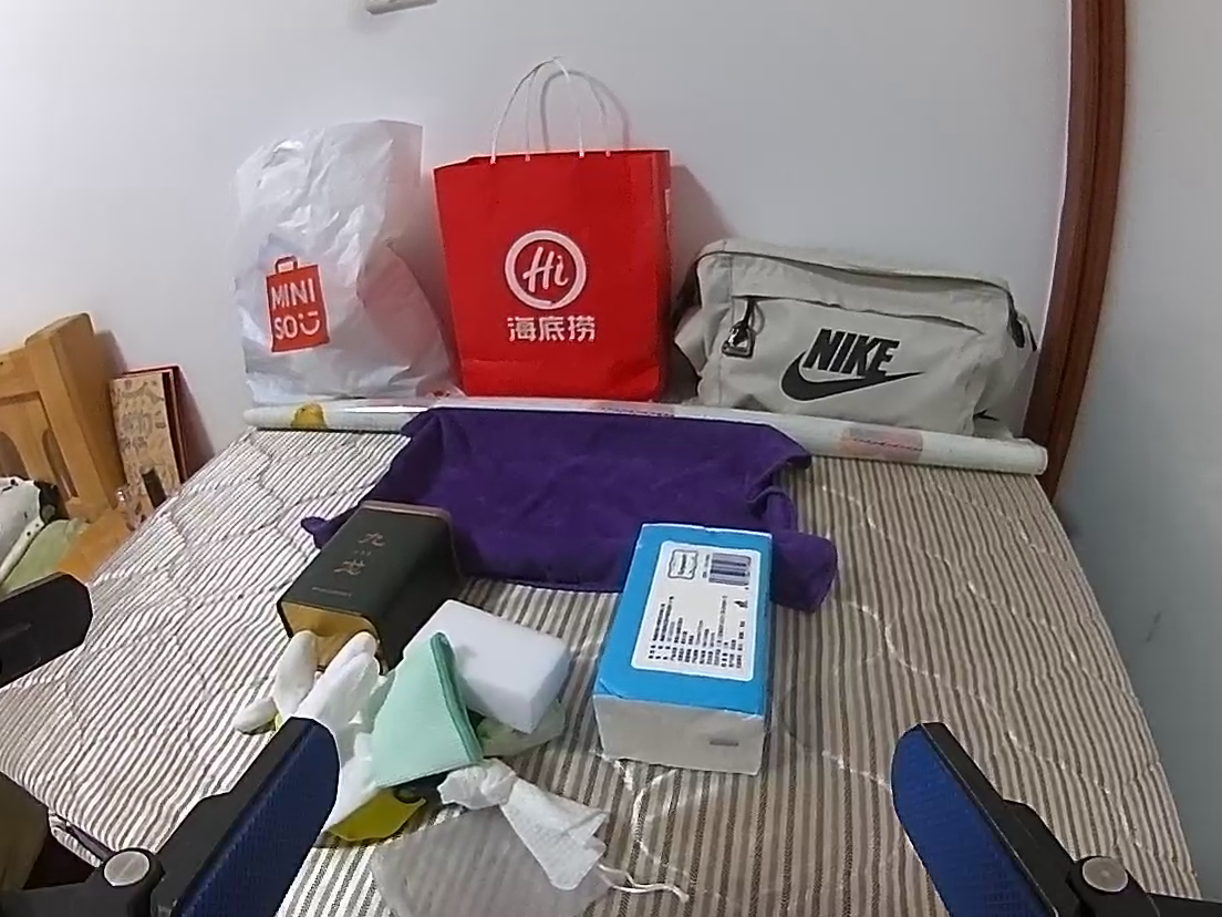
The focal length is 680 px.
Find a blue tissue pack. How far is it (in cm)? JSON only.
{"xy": [685, 661], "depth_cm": 35.6}
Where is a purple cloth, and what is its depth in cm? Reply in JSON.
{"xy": [544, 496], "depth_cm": 59.2}
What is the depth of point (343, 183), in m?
0.610
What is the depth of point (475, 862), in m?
0.322
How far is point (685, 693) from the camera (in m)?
0.338
